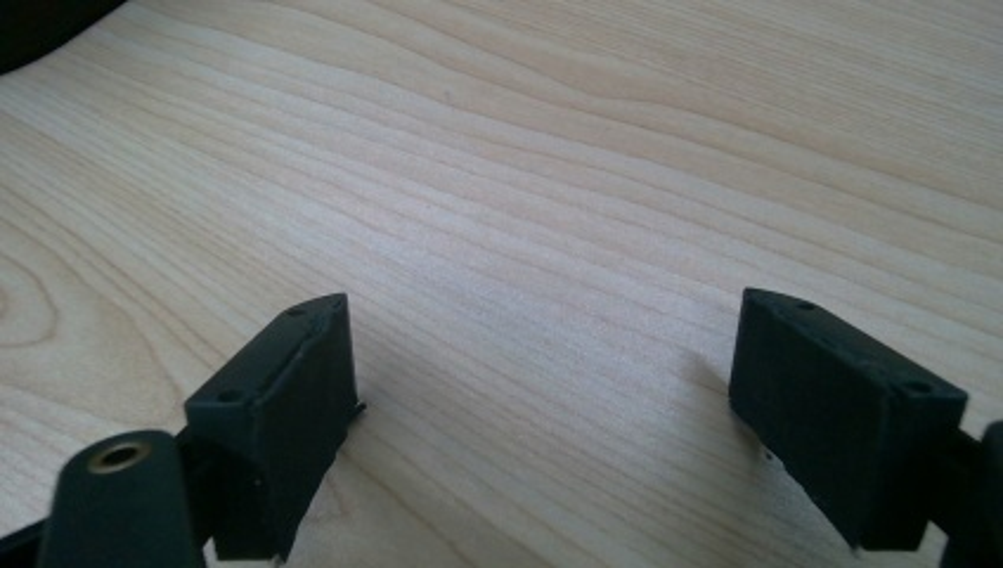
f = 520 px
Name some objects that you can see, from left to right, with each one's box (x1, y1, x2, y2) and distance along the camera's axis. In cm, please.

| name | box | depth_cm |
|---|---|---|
| black object | [0, 293, 362, 568] | 6.9 |
| black object | [729, 289, 1003, 568] | 7.2 |

